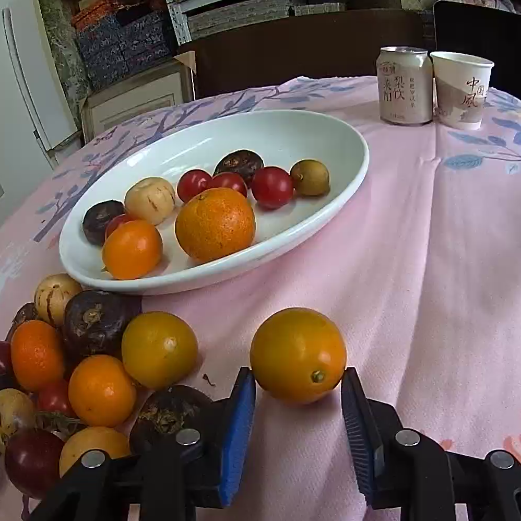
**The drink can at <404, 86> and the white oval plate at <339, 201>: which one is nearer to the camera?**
Depth-wise, of the drink can at <404, 86> and the white oval plate at <339, 201>, the nearer is the white oval plate.

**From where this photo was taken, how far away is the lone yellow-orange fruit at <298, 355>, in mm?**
Measured from the camera, the lone yellow-orange fruit at <298, 355> is 106 millimeters away.

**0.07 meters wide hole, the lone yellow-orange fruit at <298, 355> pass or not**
yes

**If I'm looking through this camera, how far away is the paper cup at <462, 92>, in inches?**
The paper cup at <462, 92> appears at a camera distance of 10.0 inches.

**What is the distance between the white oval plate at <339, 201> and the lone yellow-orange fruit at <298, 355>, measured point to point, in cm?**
The 3D distance between the white oval plate at <339, 201> and the lone yellow-orange fruit at <298, 355> comes to 9.6 centimeters.

